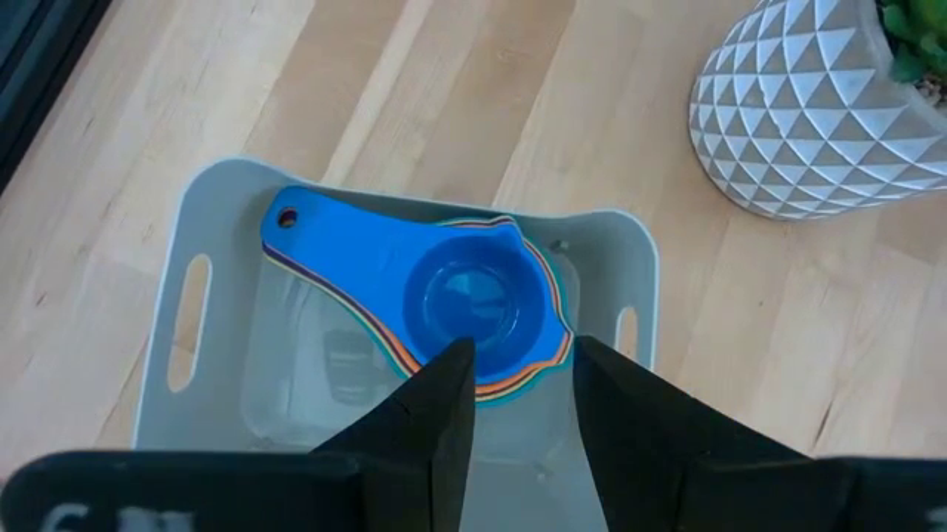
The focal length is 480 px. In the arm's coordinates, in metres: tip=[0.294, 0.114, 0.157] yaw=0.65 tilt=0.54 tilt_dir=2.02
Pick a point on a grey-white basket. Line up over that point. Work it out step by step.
Grey-white basket: at (193, 222)
Where the gripper would land: (462, 355)
Error right in the image: about -0.113 m
Error up in the image: about 0.052 m
Image right, in the arm's axes = (cos(yaw), sin(yaw)) = (cos(0.65), sin(0.65)) = (0.796, 0.605)
Image up, in the arm's axes = (-sin(yaw), cos(yaw)) = (-0.605, 0.796)
Move = error right * image right + error up * image up = -0.113 * (0.796, 0.605) + 0.052 * (-0.605, 0.796) = (-0.121, -0.027) m
Goal = tip + move = (0.294, 0.114) + (-0.121, -0.027) = (0.173, 0.087) m
Distance to move = sqrt((-0.121)^2 + (-0.027)^2) = 0.124 m
Lined up to begin with (within 0.02 m)? 0.124 >= 0.02, so no
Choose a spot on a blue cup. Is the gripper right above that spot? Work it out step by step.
Blue cup: at (474, 296)
Where the gripper would land: (462, 355)
Error right in the image: about 0.001 m
Error up in the image: about 0.026 m
Image right, in the arm's axes = (cos(yaw), sin(yaw)) = (cos(0.65), sin(0.65)) = (0.796, 0.605)
Image up, in the arm's axes = (-sin(yaw), cos(yaw)) = (-0.605, 0.796)
Move = error right * image right + error up * image up = 0.001 * (0.796, 0.605) + 0.026 * (-0.605, 0.796) = (-0.015, 0.021) m
Goal = tip + move = (0.294, 0.114) + (-0.015, 0.021) = (0.279, 0.135) m
Distance to move = sqrt((-0.015)^2 + 0.021^2) = 0.026 m
Lined up (within 0.02 m)? 0.026 >= 0.02, so no
